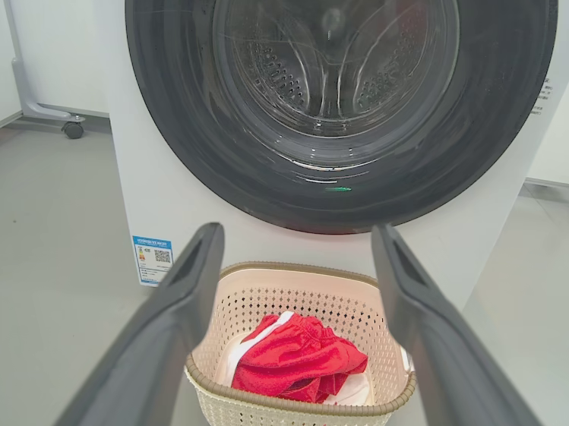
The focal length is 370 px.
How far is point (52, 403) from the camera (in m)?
0.433
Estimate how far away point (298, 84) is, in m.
0.474
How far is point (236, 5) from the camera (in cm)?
41.8
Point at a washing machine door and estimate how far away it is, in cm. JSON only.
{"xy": [501, 59], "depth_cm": 39.0}
